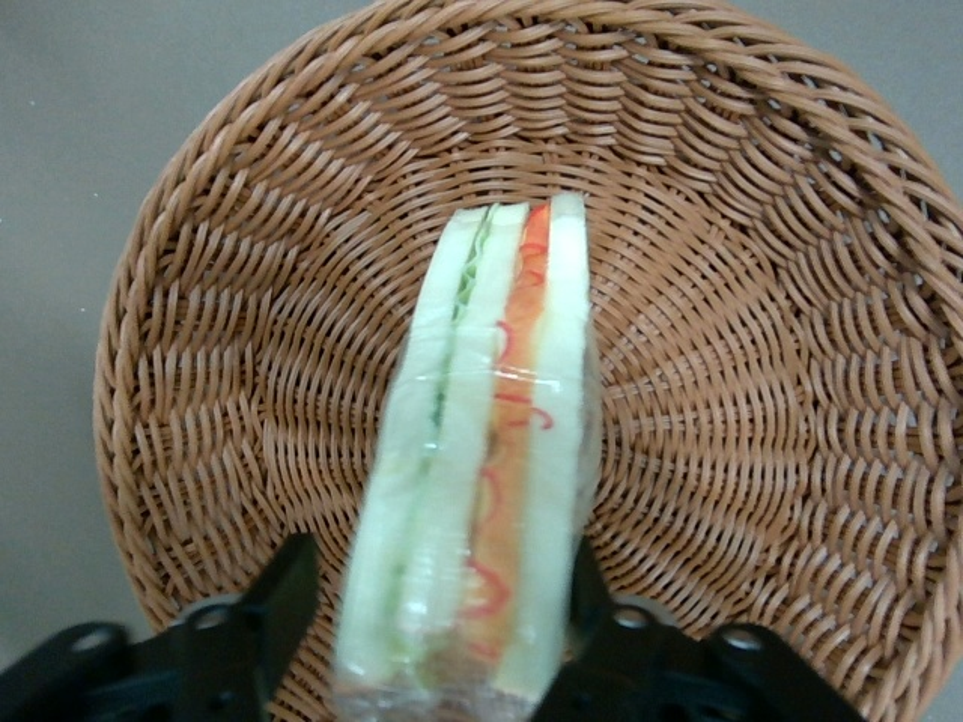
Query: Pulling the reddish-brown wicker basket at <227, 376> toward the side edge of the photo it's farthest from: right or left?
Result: Right
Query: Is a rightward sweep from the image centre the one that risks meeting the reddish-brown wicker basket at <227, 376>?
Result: No
